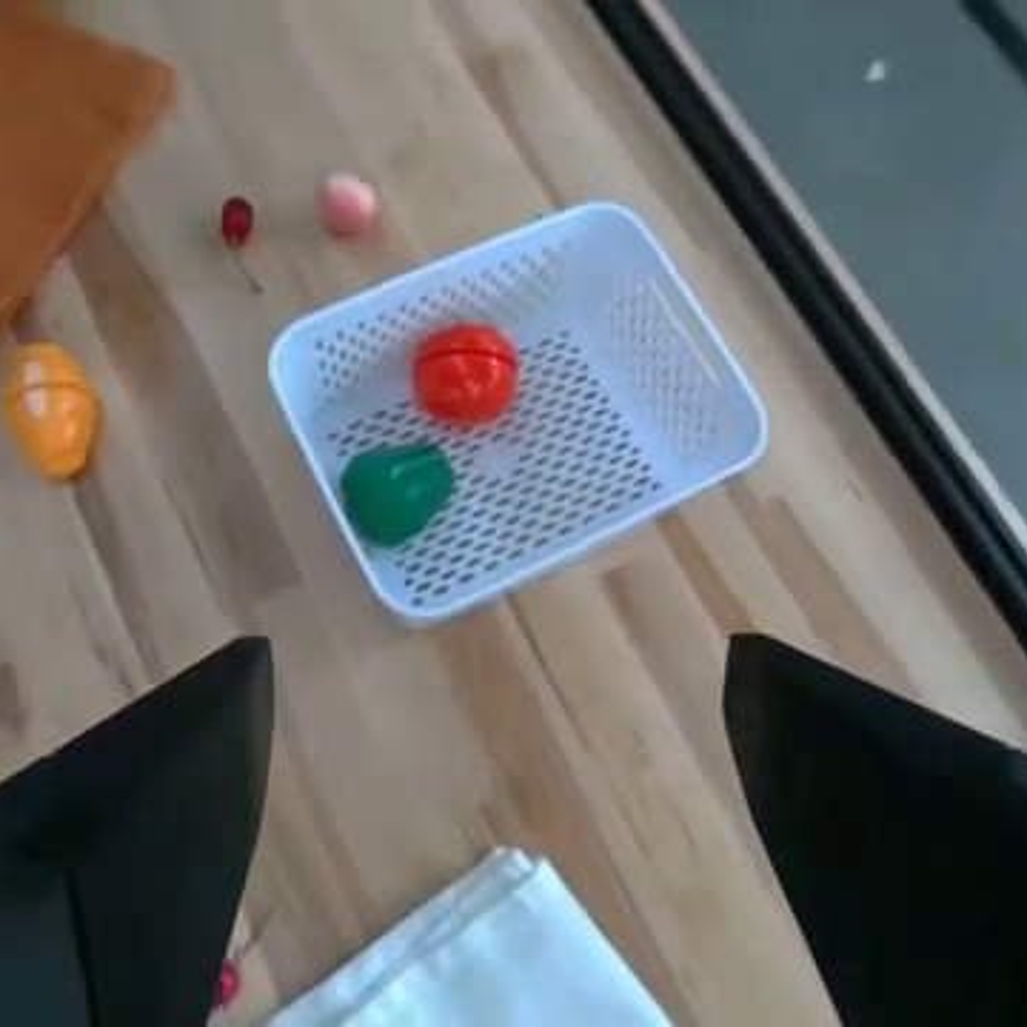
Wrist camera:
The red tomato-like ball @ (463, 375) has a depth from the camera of 45.3 cm.
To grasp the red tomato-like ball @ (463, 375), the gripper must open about 5.2 cm.
